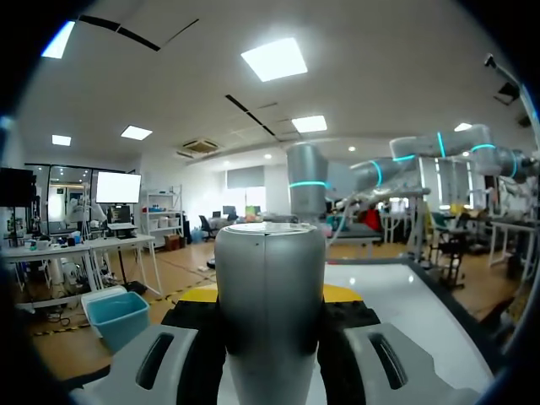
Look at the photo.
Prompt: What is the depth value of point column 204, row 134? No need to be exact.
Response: 3.3m

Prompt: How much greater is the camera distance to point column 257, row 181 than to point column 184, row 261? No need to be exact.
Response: 2.3m

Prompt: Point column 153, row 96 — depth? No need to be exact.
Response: 1.7m

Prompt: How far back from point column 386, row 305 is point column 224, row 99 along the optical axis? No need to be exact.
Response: 1.8m

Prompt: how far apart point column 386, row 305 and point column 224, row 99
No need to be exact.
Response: 2.8m

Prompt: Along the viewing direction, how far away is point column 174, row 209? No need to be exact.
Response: 4.5m

